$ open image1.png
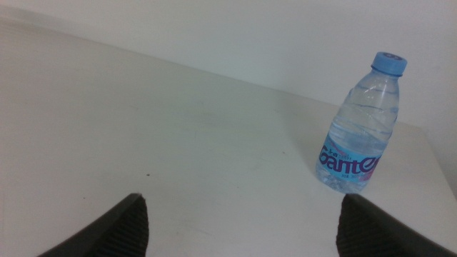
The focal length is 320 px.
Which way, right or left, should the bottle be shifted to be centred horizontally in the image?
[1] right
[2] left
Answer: [2]
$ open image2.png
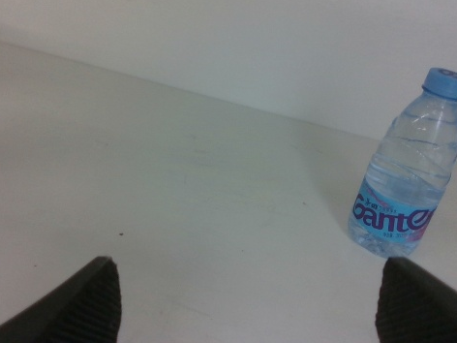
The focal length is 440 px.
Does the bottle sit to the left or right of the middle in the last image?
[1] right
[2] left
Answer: [1]
